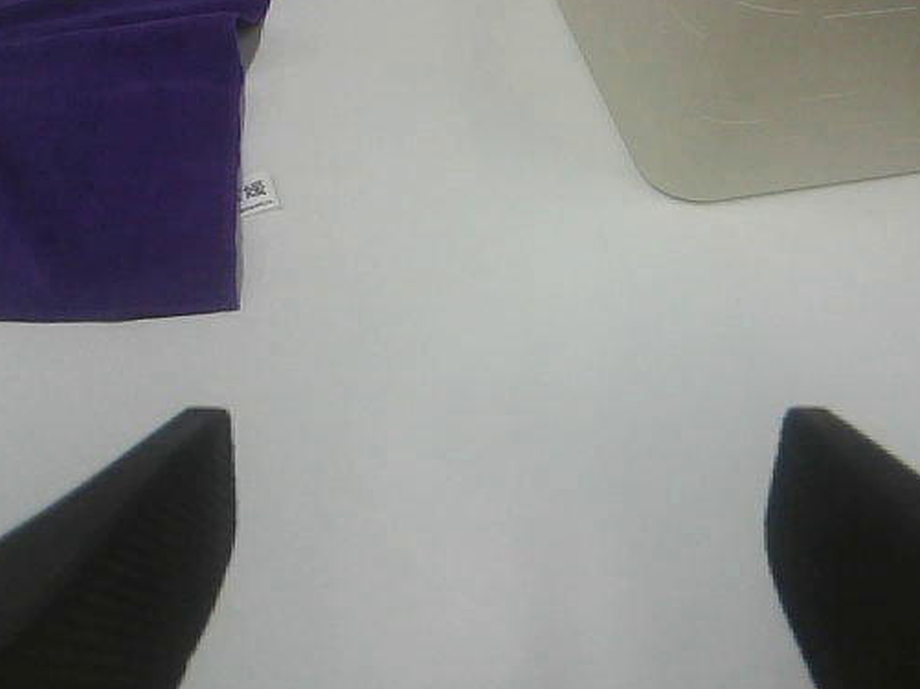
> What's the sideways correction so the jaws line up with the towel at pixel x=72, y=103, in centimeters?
left by 21.5 cm
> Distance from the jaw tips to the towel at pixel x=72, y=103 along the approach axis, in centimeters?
37.2 cm
